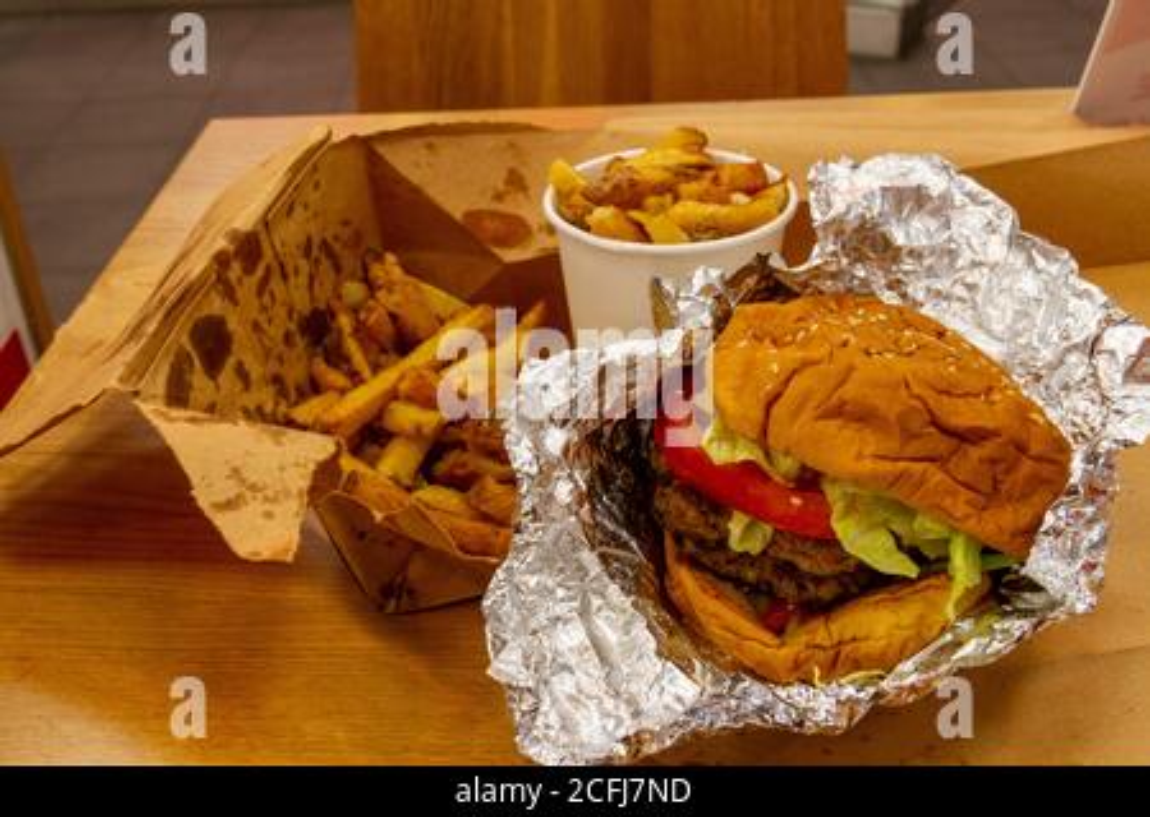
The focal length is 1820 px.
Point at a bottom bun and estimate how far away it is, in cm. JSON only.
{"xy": [816, 634], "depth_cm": 53.2}
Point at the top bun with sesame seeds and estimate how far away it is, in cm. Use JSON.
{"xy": [893, 412], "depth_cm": 52.2}
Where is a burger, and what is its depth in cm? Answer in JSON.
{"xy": [844, 486], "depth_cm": 52.9}
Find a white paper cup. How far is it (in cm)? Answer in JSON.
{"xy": [637, 264], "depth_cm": 62.7}
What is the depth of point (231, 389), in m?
0.617
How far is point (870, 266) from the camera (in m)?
0.638
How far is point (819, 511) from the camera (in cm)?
53.3
